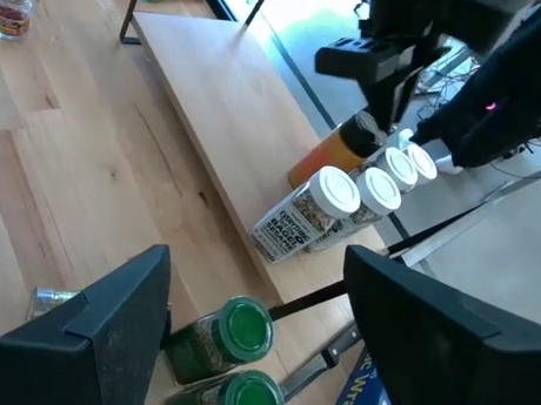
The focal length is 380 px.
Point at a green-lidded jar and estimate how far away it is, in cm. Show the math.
Pixel: (225, 341)
Edge pixels: (209, 314), (230, 369)
Span in the image = √((230 - 209)² + (369 - 314)²) = 59 px
Physical span ≈ 3.9 cm
Depth = focal length · physical span / span in the image = 380 · 3.9 / 59 = 25.1 cm
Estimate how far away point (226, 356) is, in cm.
25.4
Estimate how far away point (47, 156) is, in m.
0.370
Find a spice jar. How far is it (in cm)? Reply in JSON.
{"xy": [376, 187], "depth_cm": 34.7}
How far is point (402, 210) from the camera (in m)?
2.131
